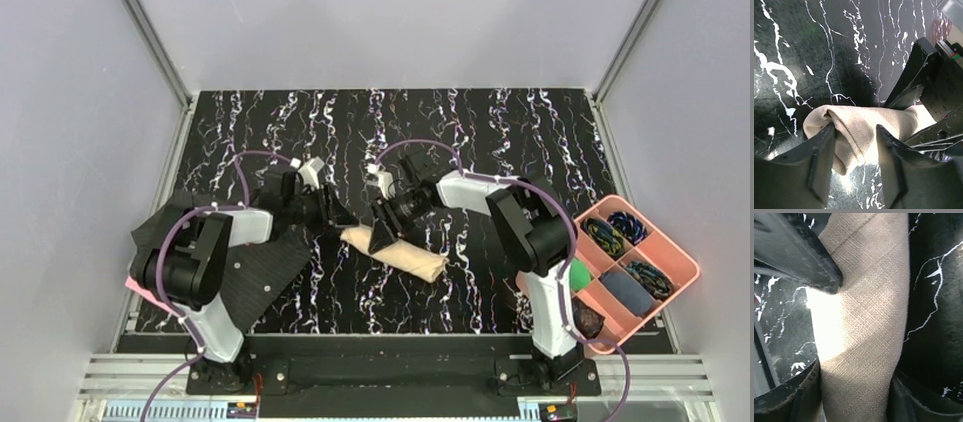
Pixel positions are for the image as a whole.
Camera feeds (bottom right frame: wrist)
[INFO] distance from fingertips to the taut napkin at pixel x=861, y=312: 0.056 meters
